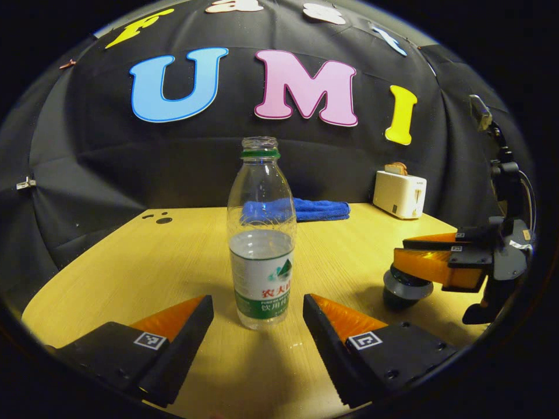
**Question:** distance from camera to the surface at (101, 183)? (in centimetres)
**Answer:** 41 cm

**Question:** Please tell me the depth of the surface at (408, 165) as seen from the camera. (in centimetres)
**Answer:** 65 cm

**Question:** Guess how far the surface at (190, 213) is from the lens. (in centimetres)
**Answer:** 54 cm

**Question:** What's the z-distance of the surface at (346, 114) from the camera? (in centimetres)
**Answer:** 53 cm

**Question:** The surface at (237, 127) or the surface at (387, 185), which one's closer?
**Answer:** the surface at (237, 127)

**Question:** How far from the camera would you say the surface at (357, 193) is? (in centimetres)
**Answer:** 68 cm

